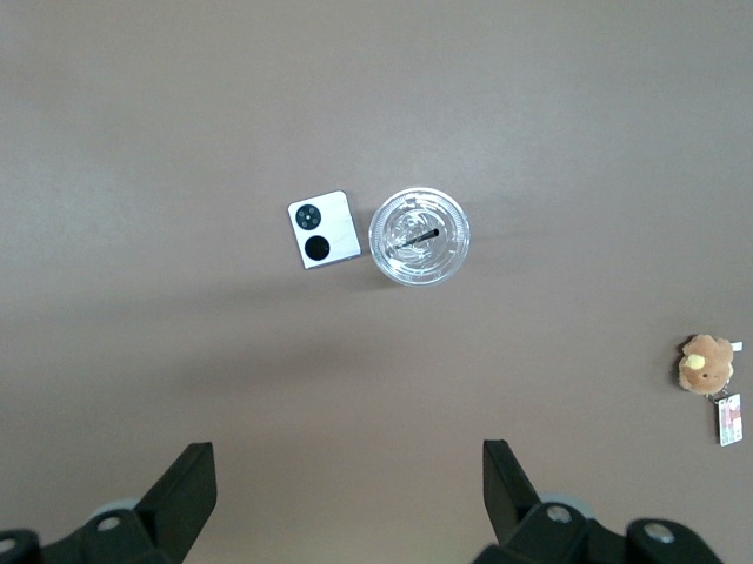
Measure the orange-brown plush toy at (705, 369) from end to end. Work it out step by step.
Physical size: about 7.8 cm
Endpoints: (705, 335), (705, 394)
Apparent size = 394 - 335 = 59 px
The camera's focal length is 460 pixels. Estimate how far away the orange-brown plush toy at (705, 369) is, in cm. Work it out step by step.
Depth = focal length * physical size / apparent size = 460 * 7.8 / 59 = 60.8 cm
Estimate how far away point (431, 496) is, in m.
0.634
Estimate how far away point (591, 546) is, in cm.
9.8
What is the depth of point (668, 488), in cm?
63.4
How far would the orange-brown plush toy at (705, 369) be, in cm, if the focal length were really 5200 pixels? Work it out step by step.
Depth = focal length * physical size / apparent size = 5200 * 7.8 / 59 = 687.5 cm
